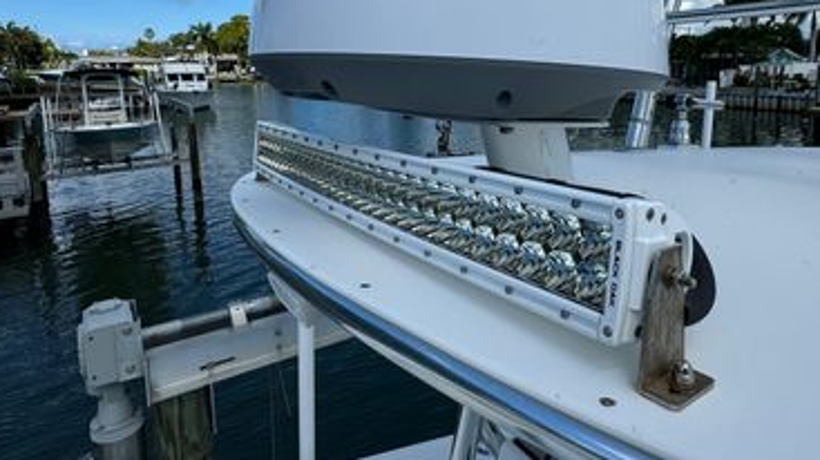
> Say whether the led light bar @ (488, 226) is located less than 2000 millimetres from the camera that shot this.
yes
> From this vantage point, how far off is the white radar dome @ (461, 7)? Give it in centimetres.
96.2 centimetres
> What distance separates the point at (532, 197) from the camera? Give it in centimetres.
90.9 centimetres
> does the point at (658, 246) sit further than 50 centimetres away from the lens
yes
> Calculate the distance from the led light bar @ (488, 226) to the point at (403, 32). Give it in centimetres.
29.5 centimetres
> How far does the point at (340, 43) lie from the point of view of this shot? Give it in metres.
0.981 metres
